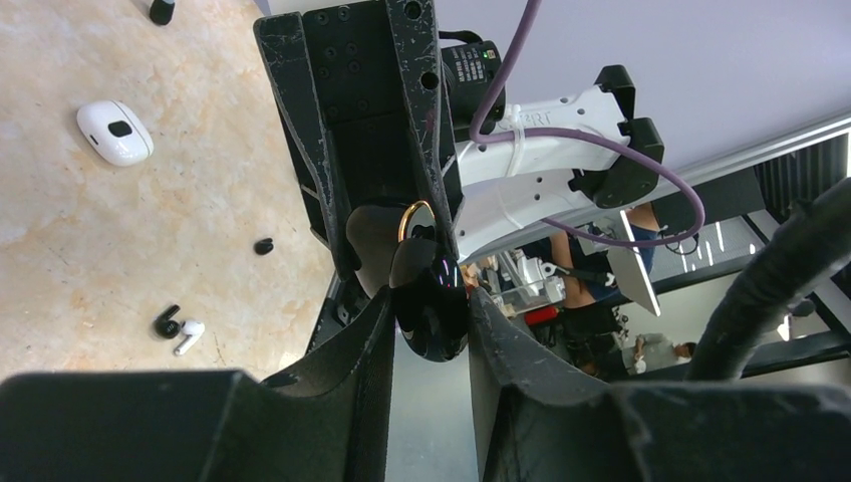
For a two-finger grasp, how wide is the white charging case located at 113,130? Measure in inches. Looks like 1.7 in.
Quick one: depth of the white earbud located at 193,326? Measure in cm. The depth is 36.4 cm.
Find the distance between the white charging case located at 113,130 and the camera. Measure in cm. I'd estimate 34.4 cm.
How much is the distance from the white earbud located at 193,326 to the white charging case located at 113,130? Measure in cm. Around 17.1 cm.
